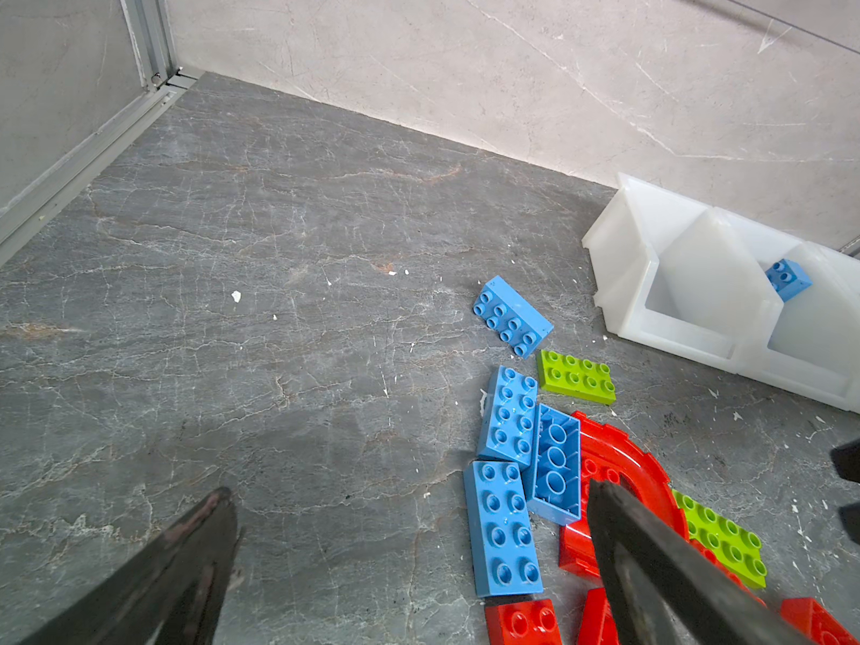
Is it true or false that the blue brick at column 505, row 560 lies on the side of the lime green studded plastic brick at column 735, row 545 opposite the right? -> true
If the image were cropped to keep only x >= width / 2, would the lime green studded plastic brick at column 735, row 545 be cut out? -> no
